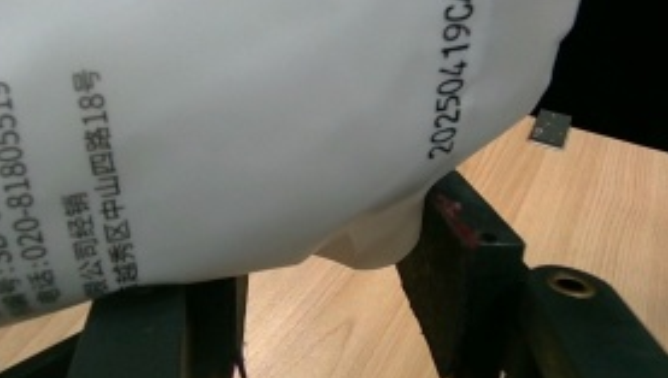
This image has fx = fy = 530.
what is distance between the spot at pixel (338,148) and the spot at pixel (649,306)
[inches] Reply in plain English.
I get 9 inches.

What depth would a depth sensor at the camera report for the spot at pixel (78,95)? [inches] Reply in plain English.
Looks like 2 inches.

What's the range from the camera to the spot at pixel (543,217)? [inches] Reply in plain English.
Close to 11 inches.

dist the spot at pixel (78,95) to the spot at pixel (543,217)? [inches] Reply in plain English.
Somewhere around 11 inches.

